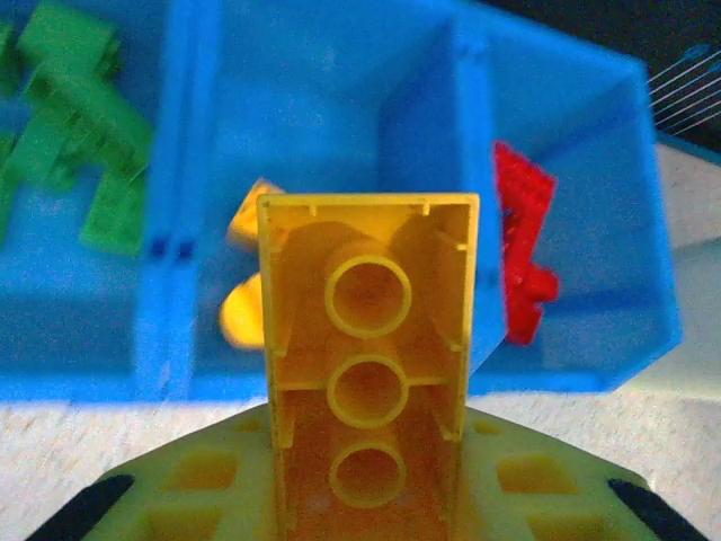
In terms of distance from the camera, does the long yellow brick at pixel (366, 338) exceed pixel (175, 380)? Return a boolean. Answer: False
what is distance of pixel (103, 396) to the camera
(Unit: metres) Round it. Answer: ~0.21m
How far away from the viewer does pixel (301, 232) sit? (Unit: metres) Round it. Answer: ~0.07m
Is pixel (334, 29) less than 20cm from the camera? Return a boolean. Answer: False
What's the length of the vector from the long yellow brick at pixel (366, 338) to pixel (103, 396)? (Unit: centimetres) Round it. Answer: ~19cm
